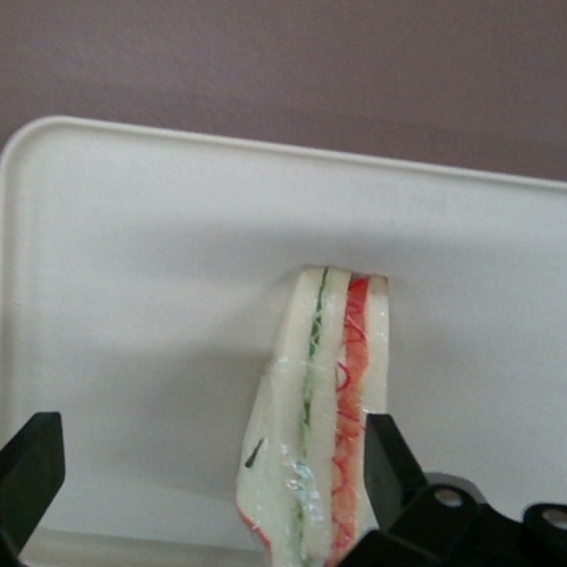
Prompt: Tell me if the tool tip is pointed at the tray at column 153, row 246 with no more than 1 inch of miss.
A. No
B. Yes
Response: A

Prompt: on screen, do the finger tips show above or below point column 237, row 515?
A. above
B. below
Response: A

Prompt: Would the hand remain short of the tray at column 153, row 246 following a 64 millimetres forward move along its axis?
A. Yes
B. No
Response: A

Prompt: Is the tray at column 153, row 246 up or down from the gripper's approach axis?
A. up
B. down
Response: A

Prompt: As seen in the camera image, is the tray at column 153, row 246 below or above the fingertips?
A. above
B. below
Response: A

